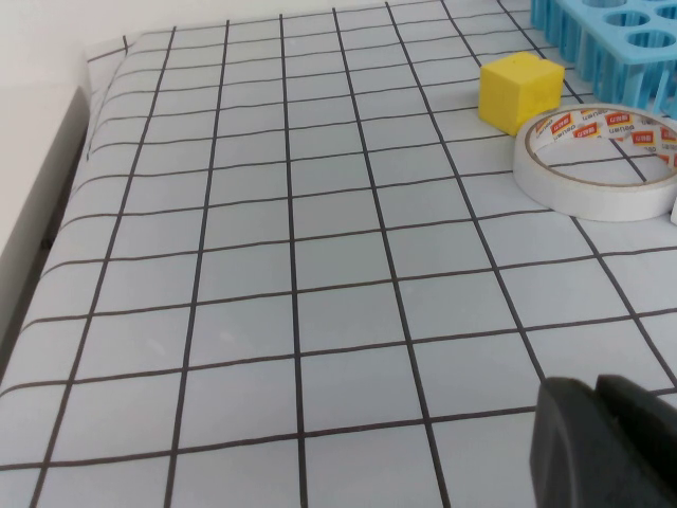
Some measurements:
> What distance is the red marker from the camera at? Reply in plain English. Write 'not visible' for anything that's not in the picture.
not visible
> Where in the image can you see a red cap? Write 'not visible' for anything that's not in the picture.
not visible
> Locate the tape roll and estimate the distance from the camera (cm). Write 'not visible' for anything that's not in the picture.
(593, 191), 33.1 centimetres
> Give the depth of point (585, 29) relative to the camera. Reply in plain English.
It's about 41.6 centimetres away.
